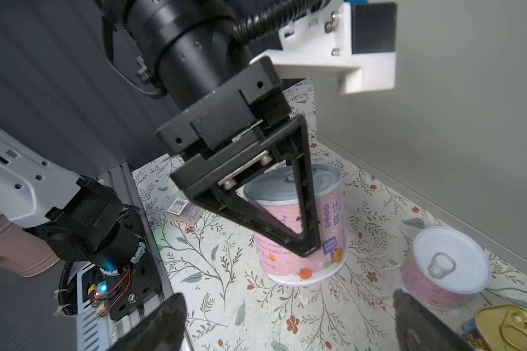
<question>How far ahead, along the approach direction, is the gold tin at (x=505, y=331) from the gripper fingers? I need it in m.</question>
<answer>0.058 m in the pointing direction.</answer>
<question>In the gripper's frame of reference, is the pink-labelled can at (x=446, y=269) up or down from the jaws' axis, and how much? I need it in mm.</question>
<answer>It's 96 mm down in the gripper's frame.</answer>
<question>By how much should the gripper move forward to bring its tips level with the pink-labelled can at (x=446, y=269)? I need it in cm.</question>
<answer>10.5 cm forward.</answer>
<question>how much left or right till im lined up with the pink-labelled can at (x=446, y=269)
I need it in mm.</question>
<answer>Just about 173 mm right.</answer>
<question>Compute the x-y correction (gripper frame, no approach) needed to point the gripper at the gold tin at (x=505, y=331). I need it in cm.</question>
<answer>It's 20.6 cm right and 12.2 cm down in the gripper's frame.</answer>
